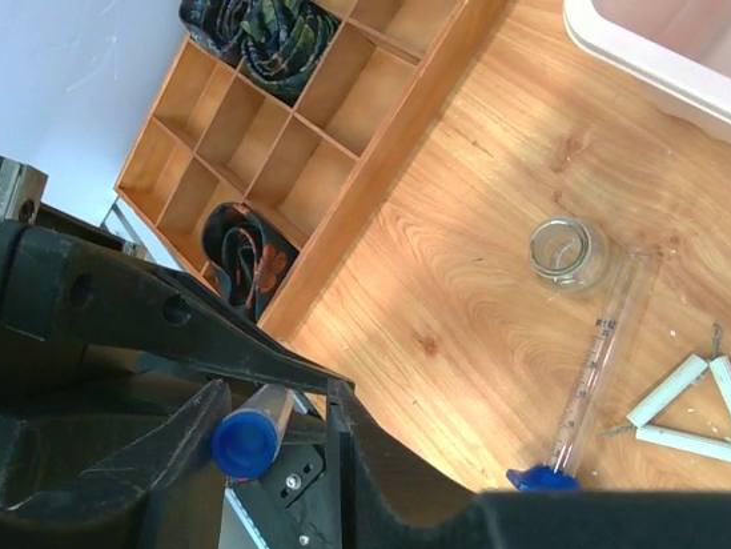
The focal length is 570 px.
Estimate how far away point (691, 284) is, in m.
0.35
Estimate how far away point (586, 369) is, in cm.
38.0
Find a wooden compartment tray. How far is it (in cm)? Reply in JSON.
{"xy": [304, 159], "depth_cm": 51.5}
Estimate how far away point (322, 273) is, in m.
0.49
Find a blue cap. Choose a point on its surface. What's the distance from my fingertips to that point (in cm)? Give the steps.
Where the fingertips would meet: at (278, 392), depth ≈ 14.9 cm
Blue cap: at (245, 436), depth ≈ 11.5 cm
Forward = object depth - fingertip depth = 11.5 - 14.9 = -3.4 cm
Right of the fingertips ≈ -0.5 cm
Down from the fingertips ≈ 0.5 cm
Distance = sqrt(forward^2 + right^2 + down^2) = sqrt((-3.4)^2 + (-0.5)^2 + 0.5^2) = 3.5 cm
